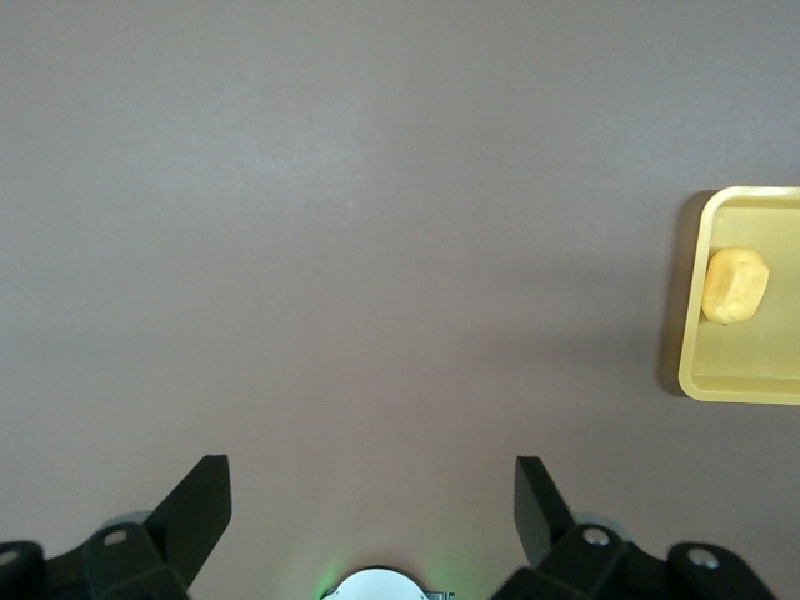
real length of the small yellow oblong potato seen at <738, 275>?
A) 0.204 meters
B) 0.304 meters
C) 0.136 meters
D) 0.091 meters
D) 0.091 meters
